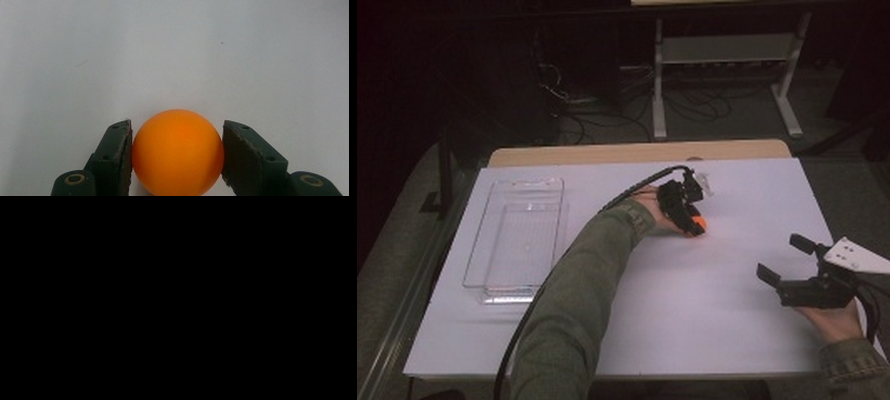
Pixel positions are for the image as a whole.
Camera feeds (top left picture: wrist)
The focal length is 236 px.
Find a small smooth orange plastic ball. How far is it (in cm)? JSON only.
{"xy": [177, 156], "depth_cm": 7.6}
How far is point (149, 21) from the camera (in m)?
0.15
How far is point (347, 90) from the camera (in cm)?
14.1
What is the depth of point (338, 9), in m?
0.15
